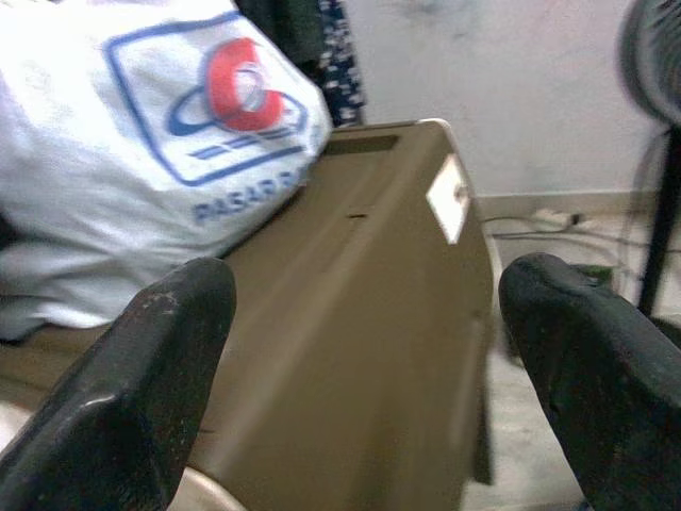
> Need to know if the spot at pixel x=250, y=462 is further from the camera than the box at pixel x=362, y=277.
no
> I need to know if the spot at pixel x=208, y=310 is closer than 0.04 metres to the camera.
no
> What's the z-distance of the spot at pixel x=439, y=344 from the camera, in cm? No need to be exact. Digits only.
32
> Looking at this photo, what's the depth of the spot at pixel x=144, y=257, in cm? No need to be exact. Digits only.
27
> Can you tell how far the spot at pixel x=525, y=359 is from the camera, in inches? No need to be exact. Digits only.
4
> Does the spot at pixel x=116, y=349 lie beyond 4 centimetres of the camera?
yes
